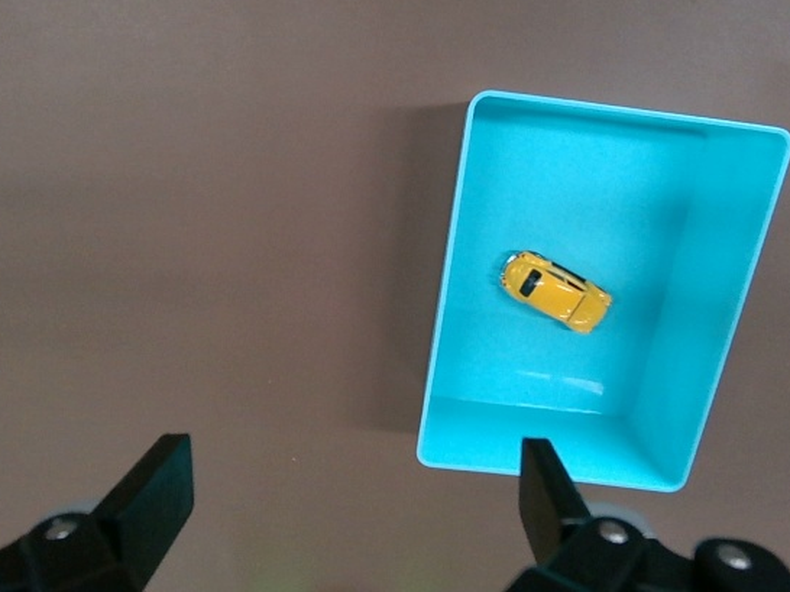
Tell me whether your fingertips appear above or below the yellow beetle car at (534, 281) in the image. In the image, the fingertips are below the yellow beetle car at (534, 281).
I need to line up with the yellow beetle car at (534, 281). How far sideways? Relative to the jaws, the side-to-side position of the yellow beetle car at (534, 281) is 13.8 centimetres to the right.
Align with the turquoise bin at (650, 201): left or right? To grasp the turquoise bin at (650, 201), the jaws have to slide right.
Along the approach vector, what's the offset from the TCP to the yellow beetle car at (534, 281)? Moving straight along its axis, the tool tip reaches the level of the yellow beetle car at (534, 281) after 34.7 centimetres.
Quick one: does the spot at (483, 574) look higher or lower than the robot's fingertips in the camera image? The spot at (483, 574) is lower in the camera image.
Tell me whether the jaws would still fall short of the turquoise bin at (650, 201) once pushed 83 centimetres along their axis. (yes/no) no
